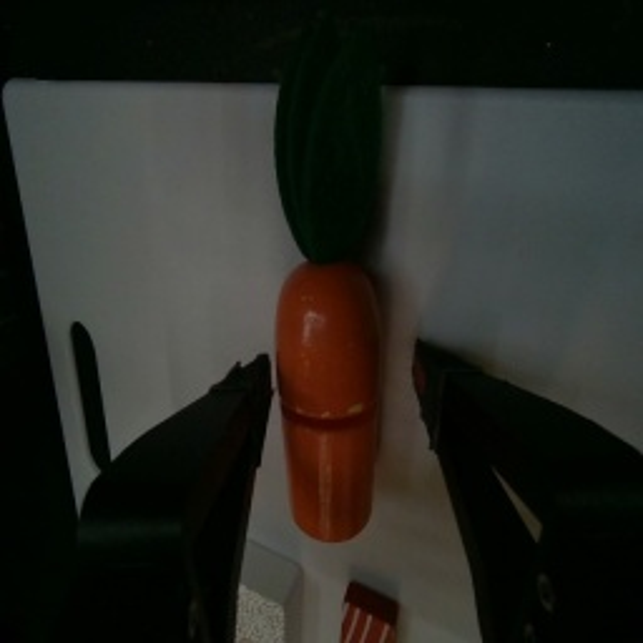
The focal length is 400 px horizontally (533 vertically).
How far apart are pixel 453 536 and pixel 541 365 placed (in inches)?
2.62

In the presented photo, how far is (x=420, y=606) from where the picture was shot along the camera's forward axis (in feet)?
0.58

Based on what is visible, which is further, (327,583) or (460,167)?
(327,583)

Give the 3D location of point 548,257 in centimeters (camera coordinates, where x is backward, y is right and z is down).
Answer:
(-11.8, 6.8, -1.4)

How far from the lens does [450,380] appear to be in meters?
0.11

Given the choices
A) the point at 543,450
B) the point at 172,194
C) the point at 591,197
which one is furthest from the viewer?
the point at 172,194

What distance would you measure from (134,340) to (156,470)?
0.15 meters

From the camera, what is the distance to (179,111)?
0.16 meters

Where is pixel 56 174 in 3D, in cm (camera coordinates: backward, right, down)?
(-20.0, -13.7, -5.6)

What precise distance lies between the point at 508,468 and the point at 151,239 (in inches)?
6.46

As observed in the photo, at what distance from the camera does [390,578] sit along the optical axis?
18.0 cm

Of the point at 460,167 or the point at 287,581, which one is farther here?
the point at 287,581

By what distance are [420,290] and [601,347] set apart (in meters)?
0.06

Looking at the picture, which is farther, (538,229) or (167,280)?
(167,280)

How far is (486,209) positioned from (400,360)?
50mm

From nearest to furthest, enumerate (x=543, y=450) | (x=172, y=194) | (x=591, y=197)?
1. (x=543, y=450)
2. (x=591, y=197)
3. (x=172, y=194)

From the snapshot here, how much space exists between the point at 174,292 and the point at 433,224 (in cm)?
12.1

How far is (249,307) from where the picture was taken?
0.558 ft

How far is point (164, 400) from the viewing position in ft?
0.69

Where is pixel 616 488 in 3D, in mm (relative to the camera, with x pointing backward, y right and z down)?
(-71, 53, 23)

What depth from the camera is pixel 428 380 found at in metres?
0.13

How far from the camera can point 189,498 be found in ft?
0.24

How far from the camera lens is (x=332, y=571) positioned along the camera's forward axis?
194mm
